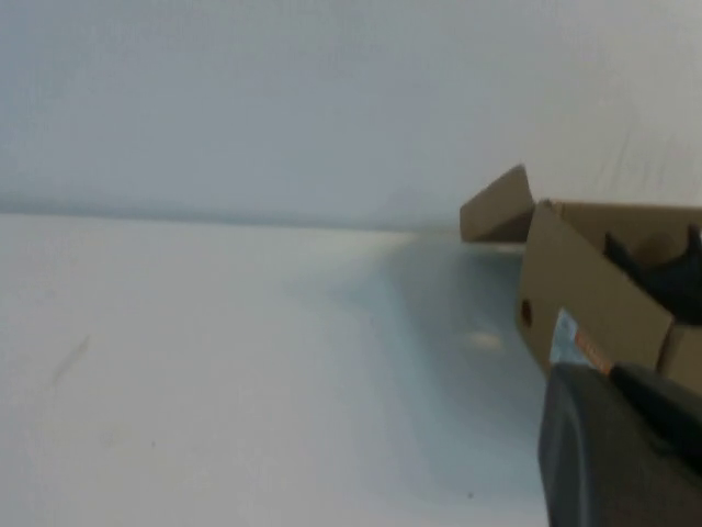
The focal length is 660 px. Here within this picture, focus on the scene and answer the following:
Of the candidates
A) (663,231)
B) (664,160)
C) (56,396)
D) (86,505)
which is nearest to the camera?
(86,505)

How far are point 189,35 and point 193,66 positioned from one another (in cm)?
3.0

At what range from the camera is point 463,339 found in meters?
0.584

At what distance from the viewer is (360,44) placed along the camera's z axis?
696 millimetres

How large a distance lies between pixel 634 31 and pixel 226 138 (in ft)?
1.481

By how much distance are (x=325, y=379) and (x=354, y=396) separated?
0.031 m

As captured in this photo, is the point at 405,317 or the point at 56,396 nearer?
the point at 56,396

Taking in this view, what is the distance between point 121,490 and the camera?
398mm

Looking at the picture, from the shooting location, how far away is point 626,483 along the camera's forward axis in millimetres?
72

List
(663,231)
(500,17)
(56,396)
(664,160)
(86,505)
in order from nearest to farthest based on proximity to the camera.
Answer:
(86,505) < (56,396) < (663,231) < (500,17) < (664,160)

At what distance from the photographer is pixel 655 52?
28.56 inches

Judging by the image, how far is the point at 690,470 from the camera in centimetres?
7.7

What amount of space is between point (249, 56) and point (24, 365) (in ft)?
1.235

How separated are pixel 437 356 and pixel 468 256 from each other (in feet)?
0.733

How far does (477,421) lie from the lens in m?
0.482

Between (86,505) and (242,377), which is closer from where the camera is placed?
(86,505)

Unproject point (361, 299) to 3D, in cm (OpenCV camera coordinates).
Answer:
(1.4, 2.0, 64.0)

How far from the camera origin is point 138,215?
0.772 m

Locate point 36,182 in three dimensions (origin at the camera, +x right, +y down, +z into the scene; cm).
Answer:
(-34.4, -10.6, 74.4)

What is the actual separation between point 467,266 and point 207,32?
1.190 ft

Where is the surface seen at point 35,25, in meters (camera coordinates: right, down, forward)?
(-0.306, -0.248, 0.659)

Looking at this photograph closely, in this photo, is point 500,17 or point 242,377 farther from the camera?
point 500,17

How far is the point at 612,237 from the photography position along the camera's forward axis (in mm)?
532
